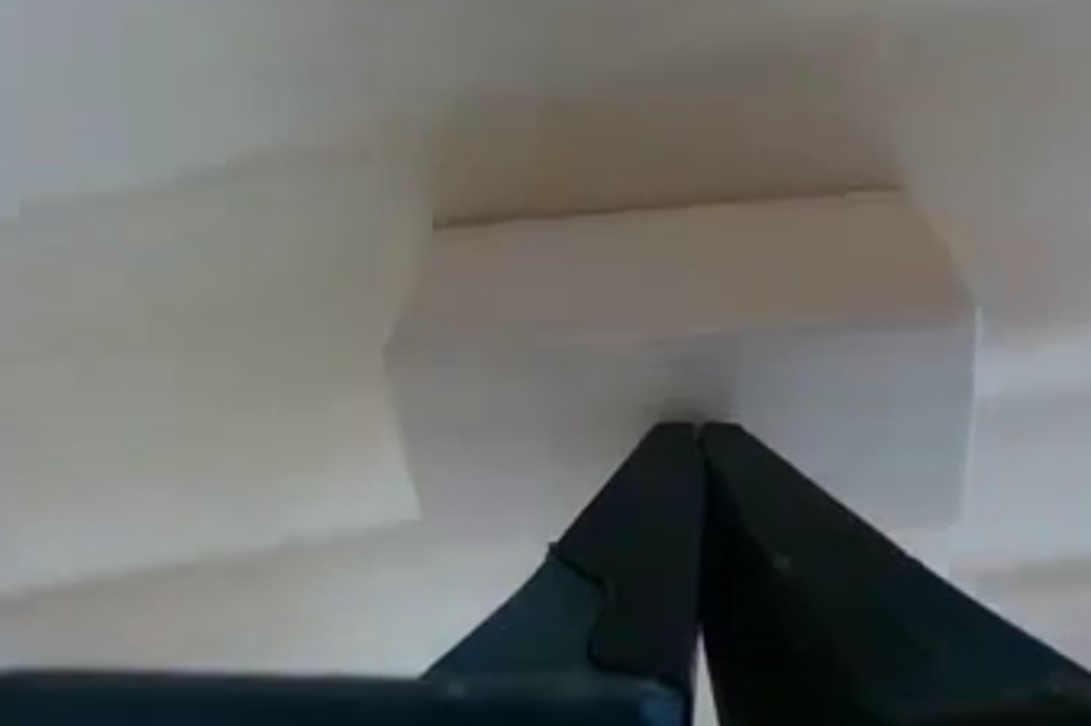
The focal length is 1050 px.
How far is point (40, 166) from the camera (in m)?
0.133
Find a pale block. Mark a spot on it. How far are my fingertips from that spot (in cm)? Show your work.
Where the fingertips would meet: at (694, 475), depth ≈ 11.0 cm
Pale block: at (769, 314), depth ≈ 11.2 cm
Ahead = object depth - fingertip depth = 11.2 - 11.0 = 0.2 cm
Right of the fingertips ≈ 0.8 cm
Down from the fingertips ≈ -1.7 cm
Distance = √(ahead² + right² + down²) = √(0.2² + 0.8² + (-1.7)²) = 1.9 cm
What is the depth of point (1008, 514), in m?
0.158
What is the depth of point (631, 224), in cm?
13.1
